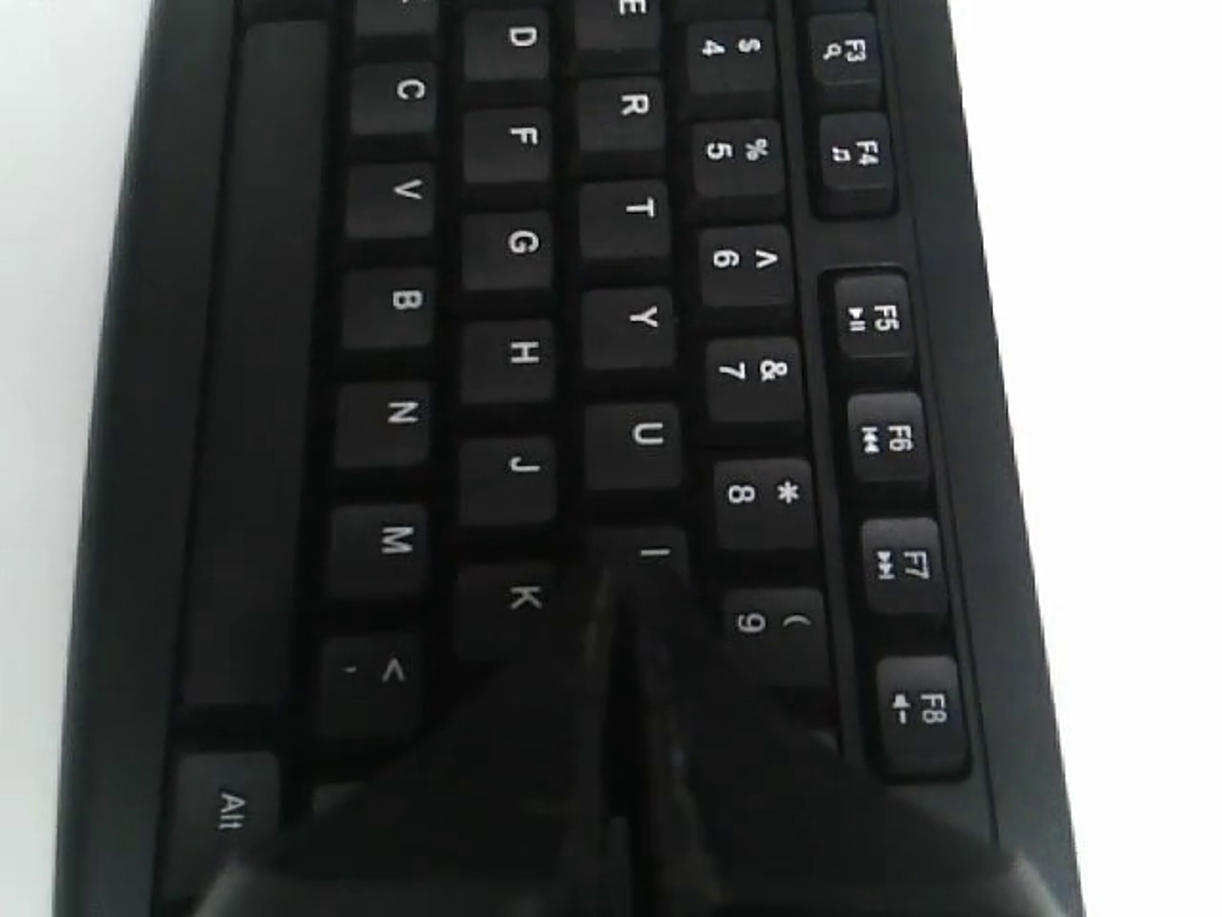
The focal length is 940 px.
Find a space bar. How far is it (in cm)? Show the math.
Position in the image: (252, 447)
Edges: (210, 364), (308, 371)
Span in the image = sqrt((308 - 210)^2 + (371 - 364)^2) = 98 px
True span: about 1.6 cm
Distance from the camera = focal length * true span / span in the image = 940 * 1.6 / 98 = 15.3 cm
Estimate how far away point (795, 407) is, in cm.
14.2
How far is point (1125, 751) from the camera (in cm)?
14.4
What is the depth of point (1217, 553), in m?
0.151
